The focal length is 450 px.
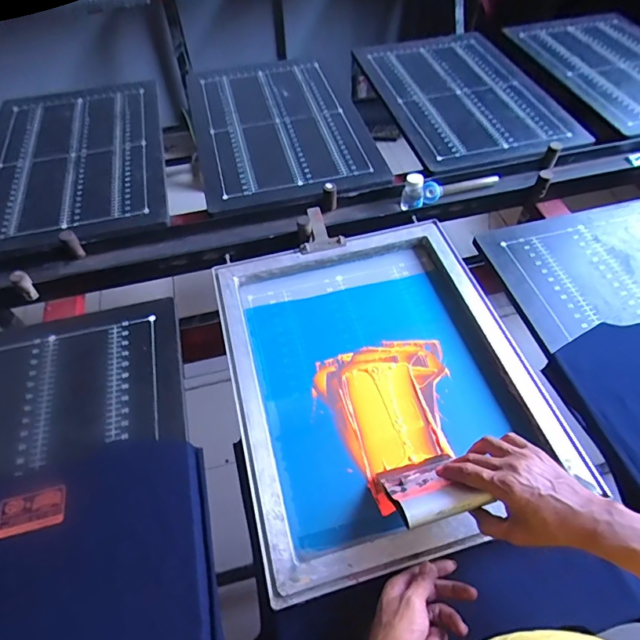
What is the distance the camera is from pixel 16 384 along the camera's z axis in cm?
67.3

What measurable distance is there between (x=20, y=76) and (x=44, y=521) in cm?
223.3

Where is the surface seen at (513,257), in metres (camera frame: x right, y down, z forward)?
(0.343, -0.111, 0.792)

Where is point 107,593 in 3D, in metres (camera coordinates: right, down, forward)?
(-0.253, 0.326, 0.533)

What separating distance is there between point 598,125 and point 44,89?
2270 millimetres

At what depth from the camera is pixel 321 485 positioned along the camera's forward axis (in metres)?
0.577

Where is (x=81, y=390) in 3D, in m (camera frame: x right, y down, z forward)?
(-0.351, 0.103, 0.658)

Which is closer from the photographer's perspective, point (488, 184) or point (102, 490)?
point (102, 490)

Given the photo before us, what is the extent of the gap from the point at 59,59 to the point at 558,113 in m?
2.125

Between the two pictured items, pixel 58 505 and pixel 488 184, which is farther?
pixel 488 184

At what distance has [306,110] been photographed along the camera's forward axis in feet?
3.504

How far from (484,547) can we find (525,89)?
3.367ft

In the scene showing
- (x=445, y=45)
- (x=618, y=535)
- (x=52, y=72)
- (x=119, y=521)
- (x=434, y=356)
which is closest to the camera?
(x=618, y=535)

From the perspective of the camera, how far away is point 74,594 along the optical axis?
533mm

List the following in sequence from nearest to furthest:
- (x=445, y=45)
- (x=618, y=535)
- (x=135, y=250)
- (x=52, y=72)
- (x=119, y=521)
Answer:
(x=618, y=535) → (x=119, y=521) → (x=135, y=250) → (x=445, y=45) → (x=52, y=72)

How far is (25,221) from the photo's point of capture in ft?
2.858

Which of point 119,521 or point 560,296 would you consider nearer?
point 119,521

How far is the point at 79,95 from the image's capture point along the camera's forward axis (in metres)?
1.159

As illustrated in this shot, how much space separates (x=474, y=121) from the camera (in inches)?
40.17

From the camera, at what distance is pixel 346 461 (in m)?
0.592

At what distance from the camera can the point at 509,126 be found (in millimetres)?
994

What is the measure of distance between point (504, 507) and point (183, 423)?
16.51 inches

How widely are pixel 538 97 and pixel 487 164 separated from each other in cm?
32.7
